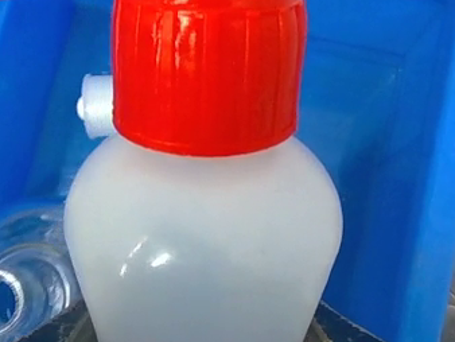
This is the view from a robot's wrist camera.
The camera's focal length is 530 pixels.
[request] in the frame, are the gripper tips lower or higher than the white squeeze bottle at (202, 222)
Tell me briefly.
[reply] The gripper tips are lower in the frame.
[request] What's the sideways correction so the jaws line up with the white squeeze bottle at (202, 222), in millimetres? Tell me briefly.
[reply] Should be 1 millimetre to the right.
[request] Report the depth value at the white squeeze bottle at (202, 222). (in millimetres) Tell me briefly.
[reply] Its depth is about 86 millimetres.
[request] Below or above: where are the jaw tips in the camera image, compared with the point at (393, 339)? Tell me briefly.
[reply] In the camera image, the jaw tips are above the point at (393, 339).
